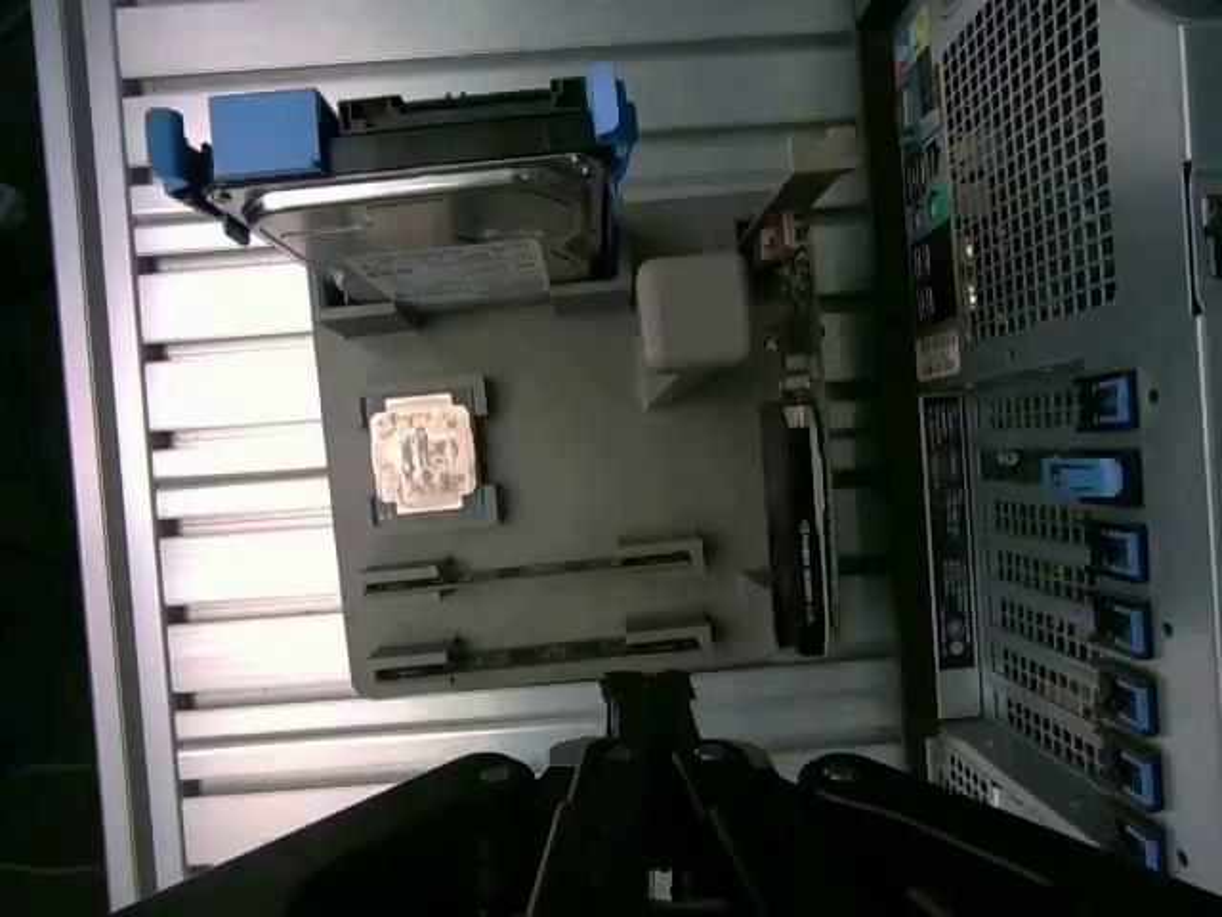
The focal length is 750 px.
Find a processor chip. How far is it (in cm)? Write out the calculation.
Location: (422, 440)
Endpoints: (417, 396), (428, 510)
Size in pixels = √((428 - 417)² + (510 - 396)²) = 115 px
True size ≈ 4.9 cm
Depth = focal length · true size / size in pixels = 750 · 4.9 / 115 = 32.0 cm
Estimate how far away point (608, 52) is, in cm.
33.8
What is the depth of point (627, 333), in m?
0.33
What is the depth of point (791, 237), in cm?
25.8
